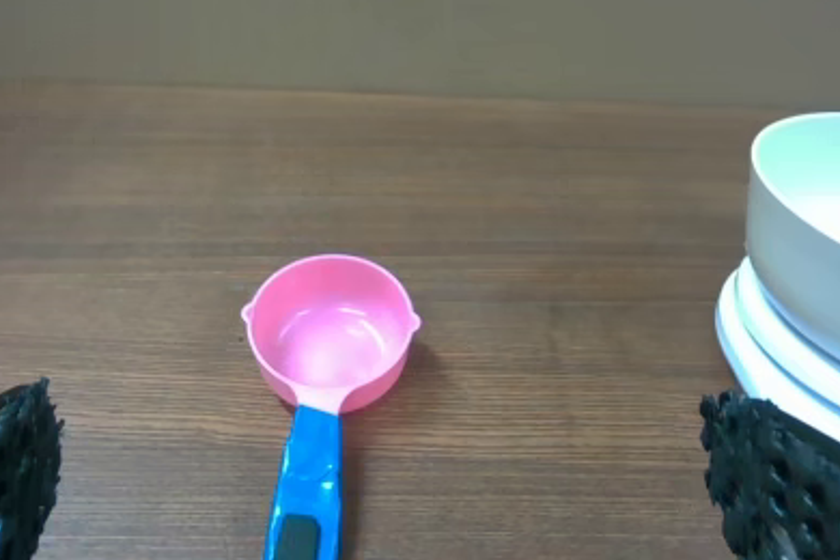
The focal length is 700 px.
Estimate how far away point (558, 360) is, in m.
0.342
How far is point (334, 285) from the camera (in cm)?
34.1
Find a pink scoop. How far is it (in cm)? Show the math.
Position in the image: (328, 317)
Endpoints: (262, 367), (406, 295)
Size in the image = √((406 - 262)² + (367 - 295)²) = 161 px
True size ≈ 7.2 cm
Depth = focal length · true size / size in the image = 700 · 7.2 / 161 = 31.3 cm
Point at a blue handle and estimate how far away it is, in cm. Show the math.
Position in the image: (304, 520)
Endpoints: (277, 485), (340, 488)
Size in the image = √((340 - 277)² + (488 - 485)²) = 63 px
True size ≈ 2.3 cm
Depth = focal length · true size / size in the image = 700 · 2.3 / 63 = 25.6 cm
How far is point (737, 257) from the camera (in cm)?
42.2
